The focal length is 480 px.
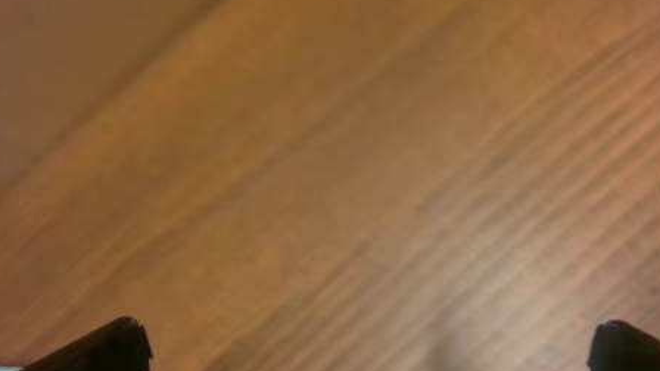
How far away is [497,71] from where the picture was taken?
27.0 cm

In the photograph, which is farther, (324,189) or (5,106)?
(5,106)

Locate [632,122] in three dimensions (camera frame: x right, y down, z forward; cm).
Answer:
(15.2, -3.1, 22.6)

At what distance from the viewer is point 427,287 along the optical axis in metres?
0.243

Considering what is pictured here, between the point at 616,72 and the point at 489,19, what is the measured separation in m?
0.082

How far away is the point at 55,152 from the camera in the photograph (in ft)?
1.407

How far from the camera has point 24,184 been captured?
0.434 metres

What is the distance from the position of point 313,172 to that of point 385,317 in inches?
3.98

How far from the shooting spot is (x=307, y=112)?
0.322 meters

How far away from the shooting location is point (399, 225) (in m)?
0.263

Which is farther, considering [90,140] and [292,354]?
[90,140]

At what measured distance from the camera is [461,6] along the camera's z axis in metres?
0.298

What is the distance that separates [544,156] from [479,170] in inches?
1.34

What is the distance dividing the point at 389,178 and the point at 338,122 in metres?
0.056

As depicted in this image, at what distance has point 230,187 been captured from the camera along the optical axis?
32.7cm

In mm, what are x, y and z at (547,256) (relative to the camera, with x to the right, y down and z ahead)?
(105, 34, 223)

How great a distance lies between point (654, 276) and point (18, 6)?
1.354ft

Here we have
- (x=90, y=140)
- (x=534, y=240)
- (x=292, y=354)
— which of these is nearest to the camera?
(x=534, y=240)

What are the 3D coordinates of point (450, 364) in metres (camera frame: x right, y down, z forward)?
(0.057, 0.085, 0.226)

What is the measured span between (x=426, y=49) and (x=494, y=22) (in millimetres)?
44

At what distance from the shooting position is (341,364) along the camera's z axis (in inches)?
9.83

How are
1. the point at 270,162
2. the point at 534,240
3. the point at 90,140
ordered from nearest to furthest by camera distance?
the point at 534,240 < the point at 270,162 < the point at 90,140

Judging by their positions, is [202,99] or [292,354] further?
[202,99]
